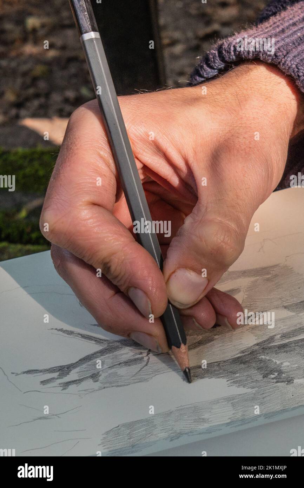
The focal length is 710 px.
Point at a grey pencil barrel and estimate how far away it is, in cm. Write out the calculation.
Position in the image: (127, 166)
Edge pixels: (90, 32), (178, 344)
Apparent size = sqrt((178 - 90)^2 + (344 - 32)^2) = 324 px
Physical size ≈ 12.8 cm
Distance from the camera = focal length * physical size / apparent size = 710 * 12.8 / 324 = 28.0 cm
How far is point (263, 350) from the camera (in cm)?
28.1
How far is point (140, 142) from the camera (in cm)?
30.1
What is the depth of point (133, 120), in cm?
29.7
